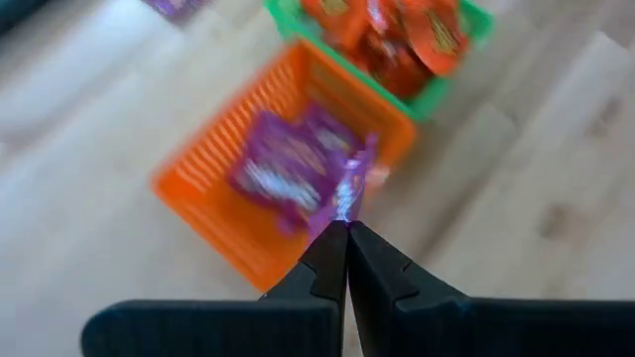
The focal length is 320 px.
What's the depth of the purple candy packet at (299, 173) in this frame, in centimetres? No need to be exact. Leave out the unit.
24
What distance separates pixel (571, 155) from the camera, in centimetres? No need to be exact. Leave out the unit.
29
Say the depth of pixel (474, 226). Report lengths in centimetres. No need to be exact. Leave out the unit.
27
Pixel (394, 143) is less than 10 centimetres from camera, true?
No.
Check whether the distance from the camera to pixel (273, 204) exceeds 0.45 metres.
No.
